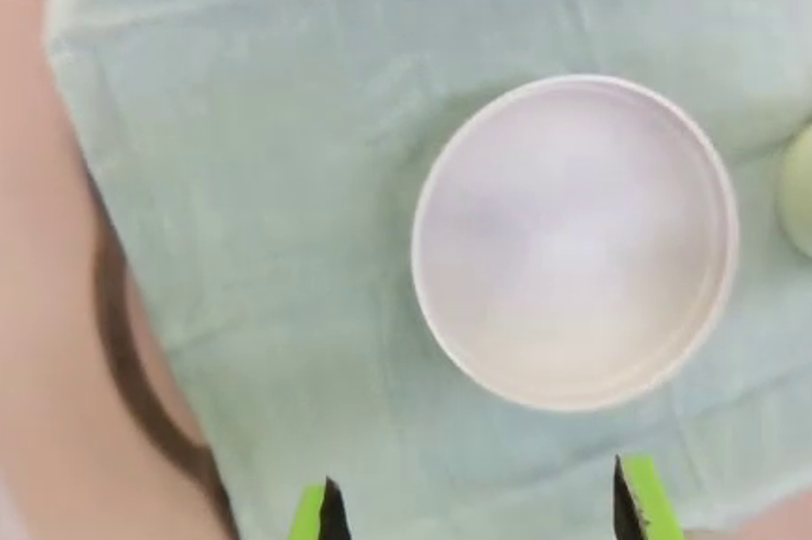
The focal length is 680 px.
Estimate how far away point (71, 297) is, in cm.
24.1
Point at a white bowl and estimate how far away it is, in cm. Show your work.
Location: (572, 241)
Edge pixels: (574, 75), (574, 410)
Span in the image = 410 - 75 = 335 px
Physical span ~ 12.9 cm
Distance from the camera = focal length * physical span / span in the image = 680 * 12.9 / 335 = 26.2 cm
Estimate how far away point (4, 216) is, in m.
0.228
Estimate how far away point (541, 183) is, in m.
0.257
